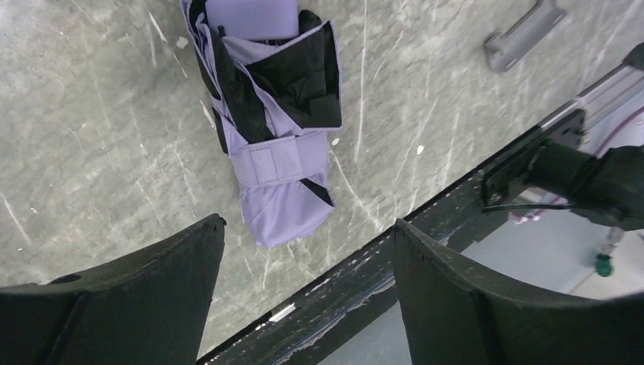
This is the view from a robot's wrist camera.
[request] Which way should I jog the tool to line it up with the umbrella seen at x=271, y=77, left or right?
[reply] left
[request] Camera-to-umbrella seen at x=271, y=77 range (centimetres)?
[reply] about 19.7 cm
